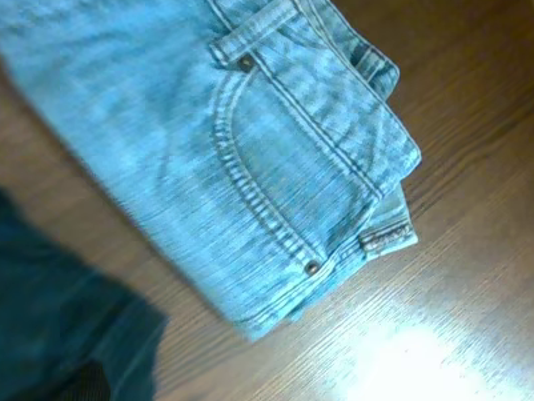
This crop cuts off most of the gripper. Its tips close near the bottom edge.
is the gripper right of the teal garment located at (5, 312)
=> yes
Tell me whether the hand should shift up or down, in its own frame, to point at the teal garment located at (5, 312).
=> down
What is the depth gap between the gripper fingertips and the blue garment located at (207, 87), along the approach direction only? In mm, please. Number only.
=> 151
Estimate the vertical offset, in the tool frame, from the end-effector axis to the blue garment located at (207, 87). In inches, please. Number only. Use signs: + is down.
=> -1.7
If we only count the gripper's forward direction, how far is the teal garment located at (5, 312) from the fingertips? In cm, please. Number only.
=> 9.0
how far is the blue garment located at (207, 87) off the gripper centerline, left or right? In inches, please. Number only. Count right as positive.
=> -2.1
